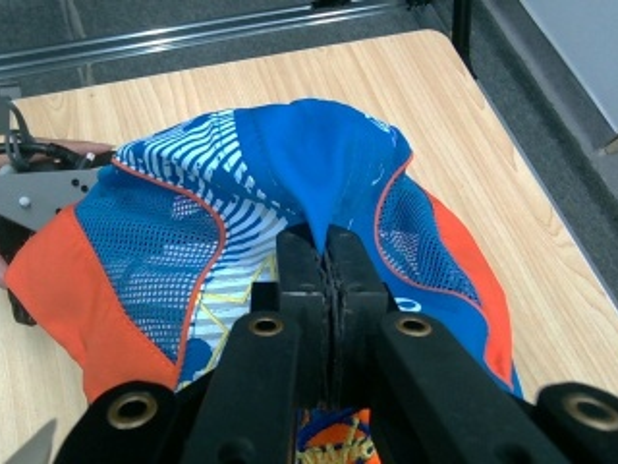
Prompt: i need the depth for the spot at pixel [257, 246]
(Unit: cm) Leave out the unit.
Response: 12.5

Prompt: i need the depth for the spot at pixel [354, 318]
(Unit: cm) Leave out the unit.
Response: 8.0

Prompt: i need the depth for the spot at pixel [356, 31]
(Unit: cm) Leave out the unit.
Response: 144.0

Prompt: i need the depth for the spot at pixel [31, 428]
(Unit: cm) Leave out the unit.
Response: 30.3

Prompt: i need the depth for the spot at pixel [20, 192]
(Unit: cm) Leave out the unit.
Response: 22.6

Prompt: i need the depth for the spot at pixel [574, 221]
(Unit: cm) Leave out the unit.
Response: 127.0

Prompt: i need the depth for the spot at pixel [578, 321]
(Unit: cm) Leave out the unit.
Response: 43.4

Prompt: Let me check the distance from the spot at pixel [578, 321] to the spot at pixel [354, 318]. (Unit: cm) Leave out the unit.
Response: 44.4

